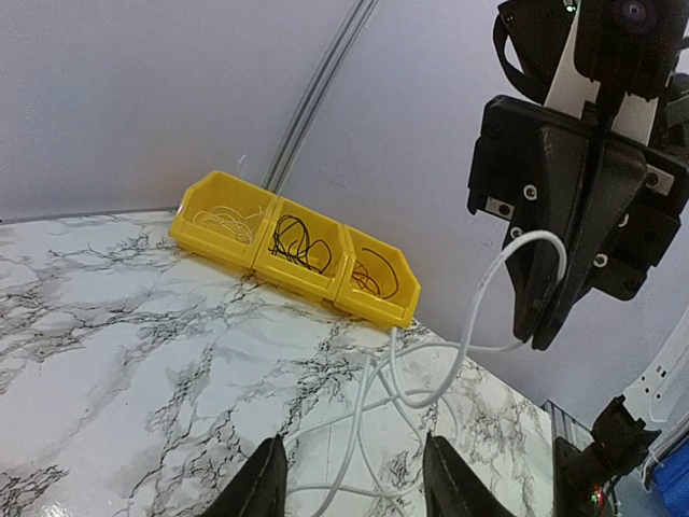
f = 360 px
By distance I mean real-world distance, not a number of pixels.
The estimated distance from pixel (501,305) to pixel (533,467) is 30.0 cm.
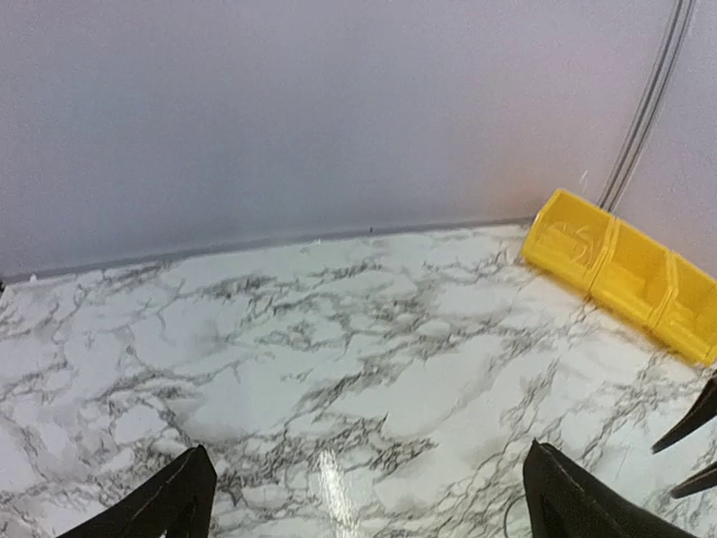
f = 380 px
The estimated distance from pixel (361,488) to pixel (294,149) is 39.7 cm.
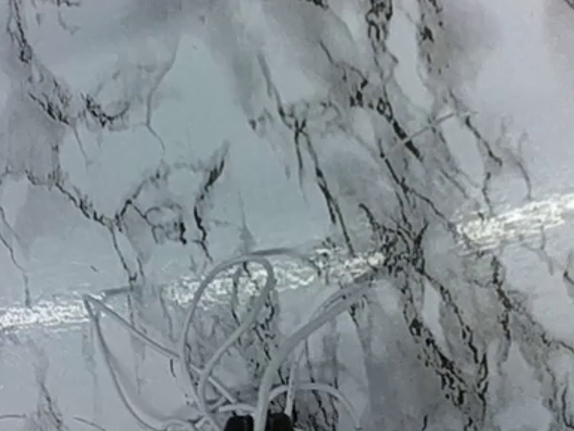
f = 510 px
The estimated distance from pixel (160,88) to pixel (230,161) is 3.6 cm.
